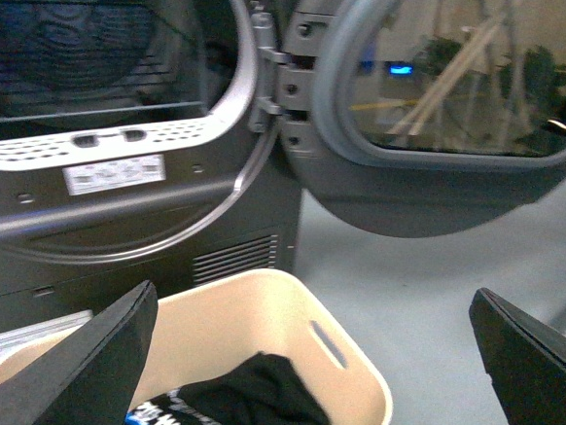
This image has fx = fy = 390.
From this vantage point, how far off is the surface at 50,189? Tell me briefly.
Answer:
The range from the camera to the surface at 50,189 is 0.464 m.
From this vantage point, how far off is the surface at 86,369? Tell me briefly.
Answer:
The range from the camera to the surface at 86,369 is 0.068 m.
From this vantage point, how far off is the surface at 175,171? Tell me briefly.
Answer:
The range from the camera to the surface at 175,171 is 0.532 m.
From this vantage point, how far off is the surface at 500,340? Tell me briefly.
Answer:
The range from the camera to the surface at 500,340 is 0.088 m.
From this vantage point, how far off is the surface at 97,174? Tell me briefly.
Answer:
The range from the camera to the surface at 97,174 is 0.485 m.
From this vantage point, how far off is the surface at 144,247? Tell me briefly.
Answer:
The range from the camera to the surface at 144,247 is 0.544 m.
